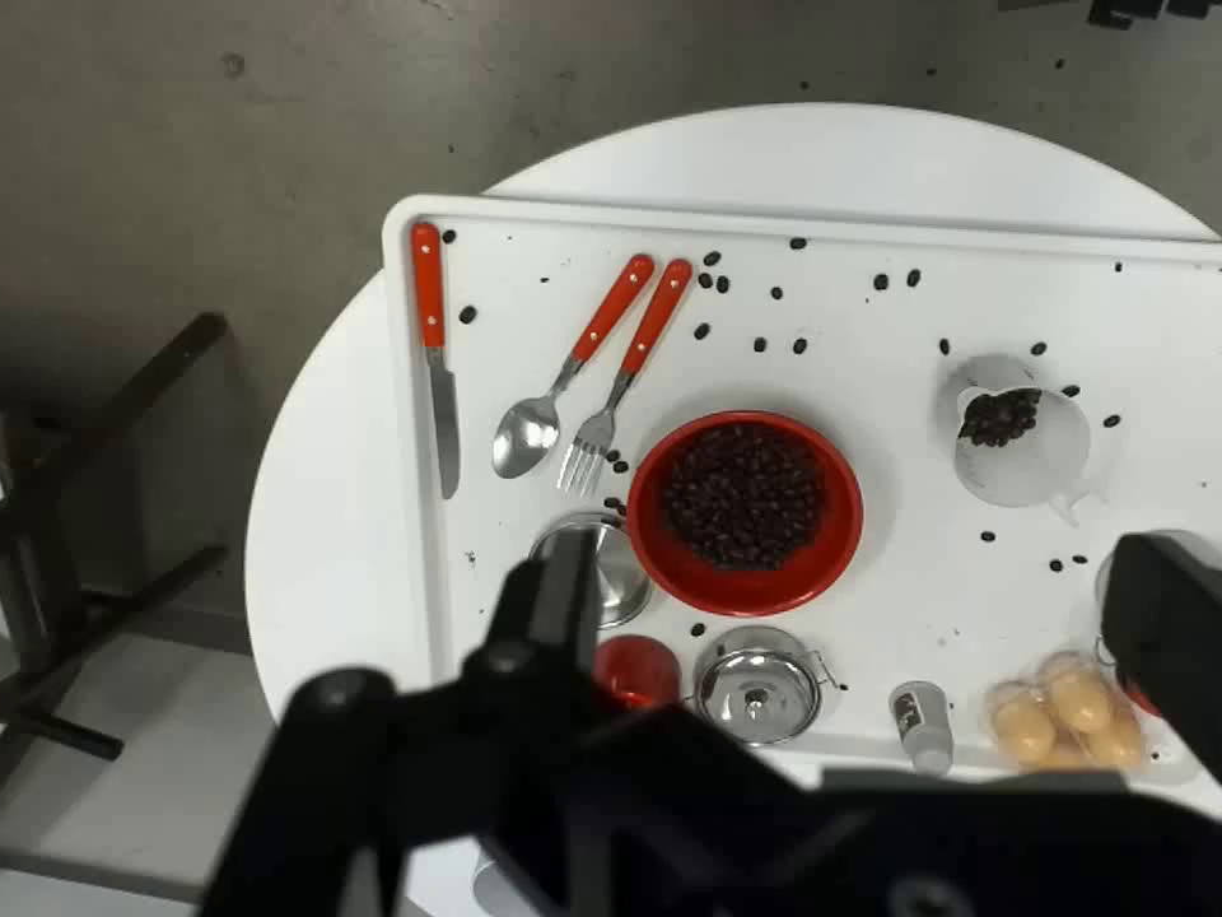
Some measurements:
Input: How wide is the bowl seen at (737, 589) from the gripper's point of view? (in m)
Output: 0.165m.
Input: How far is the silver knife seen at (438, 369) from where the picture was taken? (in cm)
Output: 68.2cm.
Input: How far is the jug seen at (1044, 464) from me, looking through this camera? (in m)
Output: 0.674m.
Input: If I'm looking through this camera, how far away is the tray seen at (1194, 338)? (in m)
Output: 0.630m.
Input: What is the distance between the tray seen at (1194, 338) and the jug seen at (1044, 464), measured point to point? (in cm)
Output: 12.7cm.
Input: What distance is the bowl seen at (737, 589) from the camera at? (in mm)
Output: 696mm.
